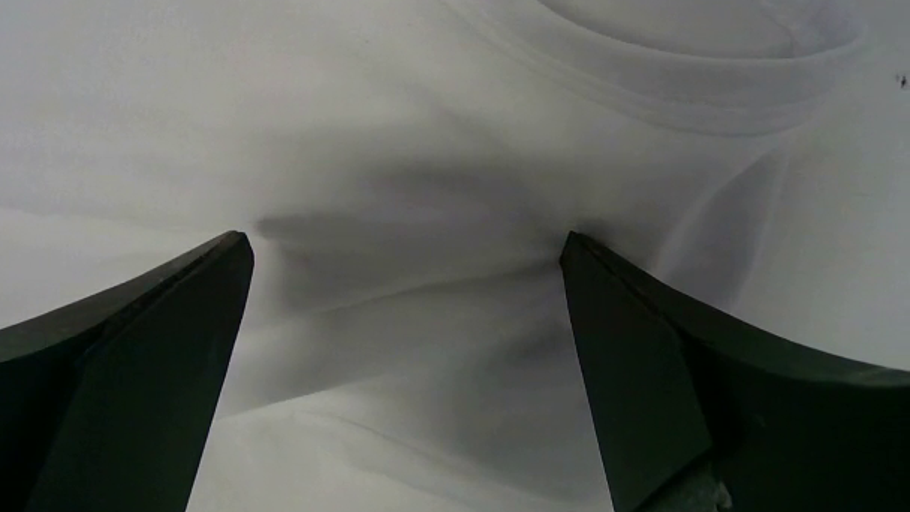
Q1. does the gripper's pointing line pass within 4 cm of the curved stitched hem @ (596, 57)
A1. No

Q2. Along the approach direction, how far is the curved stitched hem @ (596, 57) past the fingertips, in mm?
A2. 23

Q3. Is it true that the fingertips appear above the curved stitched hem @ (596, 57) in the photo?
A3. No

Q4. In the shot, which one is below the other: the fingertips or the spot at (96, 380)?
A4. The spot at (96, 380)

